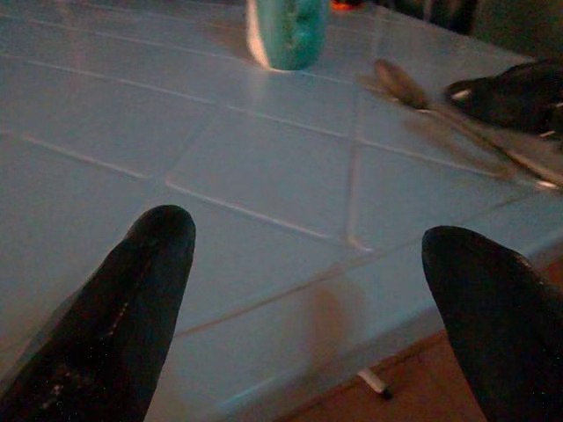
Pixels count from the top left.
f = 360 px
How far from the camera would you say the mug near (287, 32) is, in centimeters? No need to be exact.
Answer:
31 cm
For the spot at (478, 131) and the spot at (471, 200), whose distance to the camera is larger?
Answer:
the spot at (478, 131)
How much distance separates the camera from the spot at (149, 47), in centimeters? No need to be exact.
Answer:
37 cm
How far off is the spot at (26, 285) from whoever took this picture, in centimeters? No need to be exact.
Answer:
14 cm
